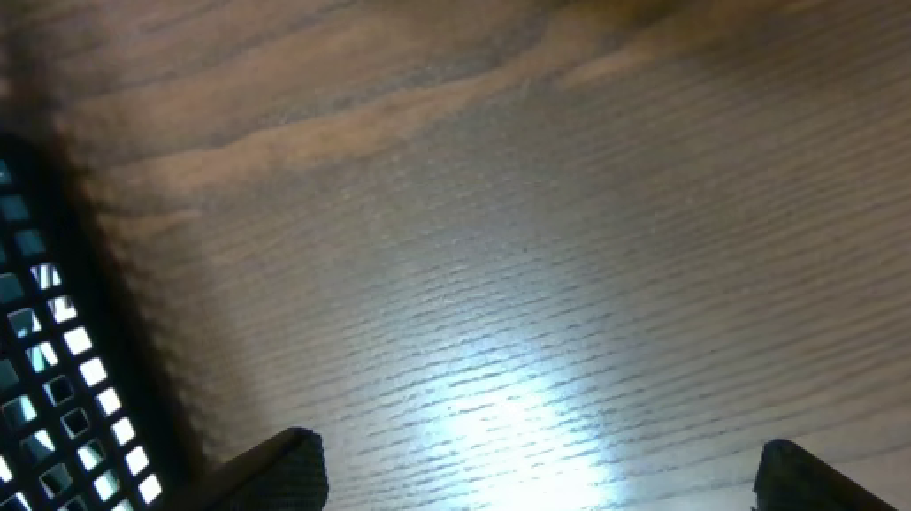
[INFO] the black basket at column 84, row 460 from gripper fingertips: 7.0 in
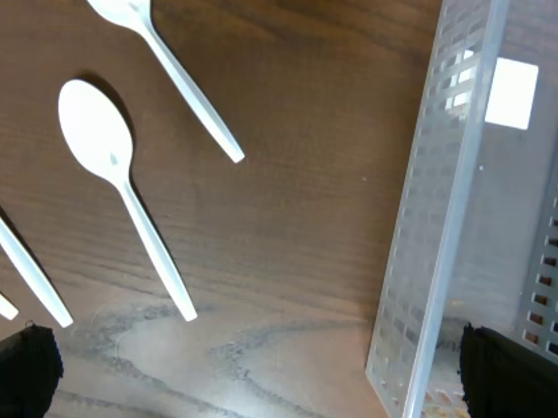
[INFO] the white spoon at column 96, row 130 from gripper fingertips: 8.4 in
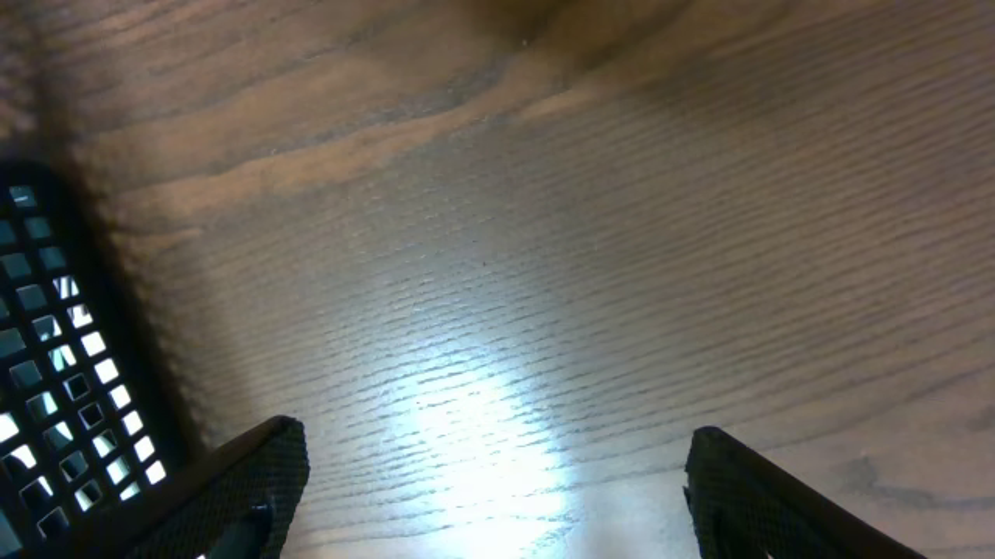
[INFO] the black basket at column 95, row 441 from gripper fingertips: 7.1 in
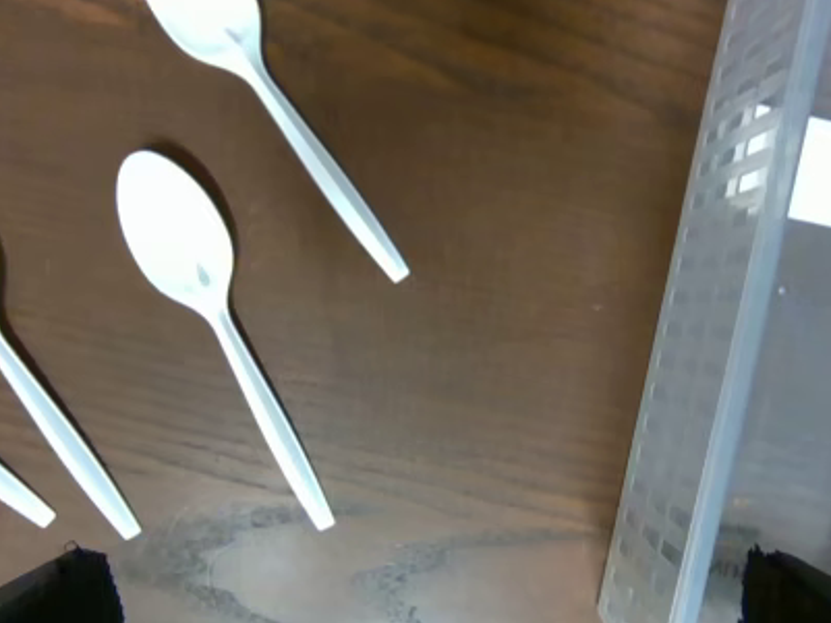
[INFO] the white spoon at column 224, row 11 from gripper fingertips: 9.7 in
